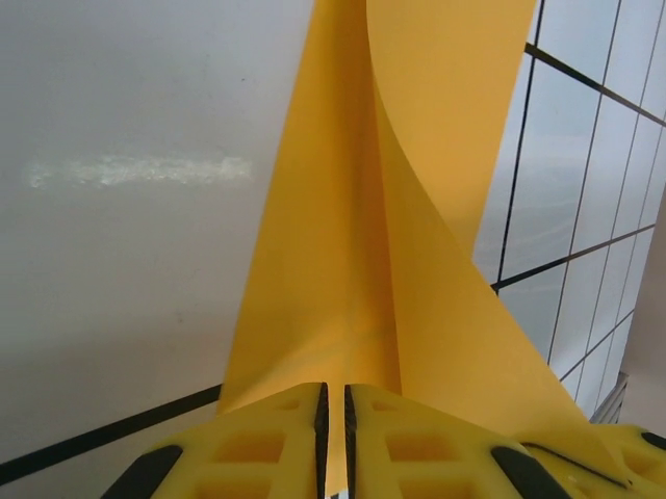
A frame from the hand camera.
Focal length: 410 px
Estimate how far point column 200, row 147 lies from point column 235, row 453 in the physical scene. [centimeters]
=> ~5.6 centimeters
What is the distance between the camera and point column 373, row 418 in centimeters?
=> ~7.3 centimeters
what depth is point column 103, row 364 at
[centimeters]
=> ~7.5 centimeters
Along the viewing direction, how far away is point column 157, row 181 in centimeters?
=> ~7.5 centimeters
